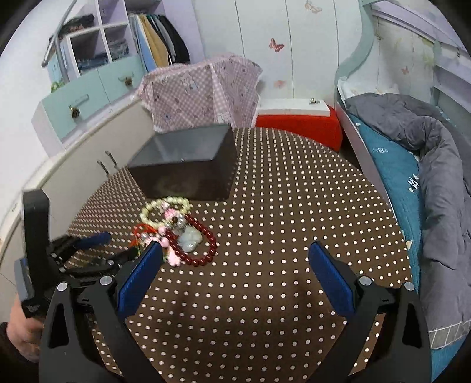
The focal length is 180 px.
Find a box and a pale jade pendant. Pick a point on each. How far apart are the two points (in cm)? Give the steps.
Box: pixel (188, 155), depth ≈ 20.6 cm
Pale jade pendant: pixel (190, 240), depth ≈ 19.6 cm
Gap across the image ≈ 9.7 cm
Depth gap = 20.6 - 19.6 = 1.0 cm
Distance = √(gap across the image² + depth gap²) = √(9.7² + 1.0²) = 9.8 cm
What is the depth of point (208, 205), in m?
0.24
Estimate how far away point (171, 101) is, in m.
0.91
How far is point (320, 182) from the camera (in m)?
0.23
